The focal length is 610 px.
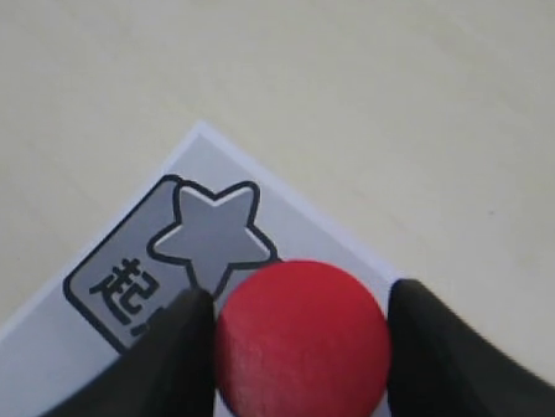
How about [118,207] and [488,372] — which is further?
[118,207]

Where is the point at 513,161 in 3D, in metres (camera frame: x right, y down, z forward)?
(0.069, -0.014, 0.180)

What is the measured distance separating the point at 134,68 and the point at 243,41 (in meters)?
0.040

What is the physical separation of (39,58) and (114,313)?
10.2 cm

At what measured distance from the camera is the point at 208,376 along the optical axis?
11.0 cm

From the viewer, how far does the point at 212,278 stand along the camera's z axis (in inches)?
7.19

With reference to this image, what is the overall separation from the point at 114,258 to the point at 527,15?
152mm

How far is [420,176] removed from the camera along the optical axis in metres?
0.183

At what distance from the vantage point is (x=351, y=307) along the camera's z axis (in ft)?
0.385

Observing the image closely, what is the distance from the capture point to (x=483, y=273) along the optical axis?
6.71 inches

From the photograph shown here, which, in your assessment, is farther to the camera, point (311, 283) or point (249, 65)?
point (249, 65)

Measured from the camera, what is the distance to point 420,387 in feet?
0.319

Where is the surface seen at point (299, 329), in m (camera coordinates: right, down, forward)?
(0.004, 0.023, 0.116)

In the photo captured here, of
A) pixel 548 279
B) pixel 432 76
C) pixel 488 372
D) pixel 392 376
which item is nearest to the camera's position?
pixel 488 372

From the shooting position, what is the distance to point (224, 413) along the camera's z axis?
0.556 ft

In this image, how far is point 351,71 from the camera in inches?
7.86

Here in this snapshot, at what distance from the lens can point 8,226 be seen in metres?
0.200

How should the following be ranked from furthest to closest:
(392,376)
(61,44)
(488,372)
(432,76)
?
(61,44), (432,76), (392,376), (488,372)

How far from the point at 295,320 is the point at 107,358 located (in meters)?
0.085

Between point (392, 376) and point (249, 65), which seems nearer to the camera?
point (392, 376)

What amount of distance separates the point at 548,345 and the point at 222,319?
0.305ft

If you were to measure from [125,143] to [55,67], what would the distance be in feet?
0.146

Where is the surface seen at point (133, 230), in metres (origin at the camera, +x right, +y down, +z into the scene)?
(-0.045, 0.007, 0.192)
